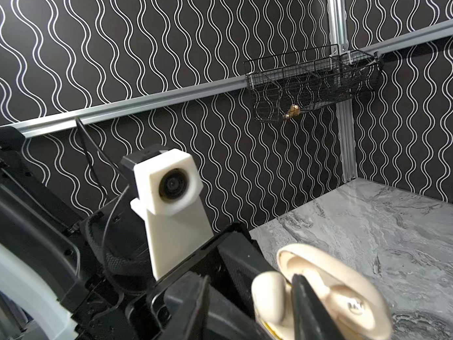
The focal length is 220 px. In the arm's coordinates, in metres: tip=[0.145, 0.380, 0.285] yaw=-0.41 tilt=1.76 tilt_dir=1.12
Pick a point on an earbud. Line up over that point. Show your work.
Earbud: pixel (269, 282)
Spot straight below the gripper: (253, 314)
Offset right in the picture ≈ 0.010 m
Offset up in the picture ≈ 0.003 m
Picture right, in the arm's axes = (cos(yaw), sin(yaw)) = (cos(-0.41), sin(-0.41)) = (0.917, -0.399)
Picture up, in the arm's axes = (-sin(yaw), cos(yaw)) = (0.399, 0.917)
Move = offset right × picture right + offset up × picture up = 0.010 × (0.917, -0.399) + 0.003 × (0.399, 0.917) = (0.010, -0.001) m
Target = tip + move = (0.145, 0.380) + (0.010, -0.001) = (0.155, 0.379) m
Length of the move = √(0.010² + (-0.001)²) = 0.010 m
Already lined up (within 0.02 m)? 0.010 < 0.02, so yes
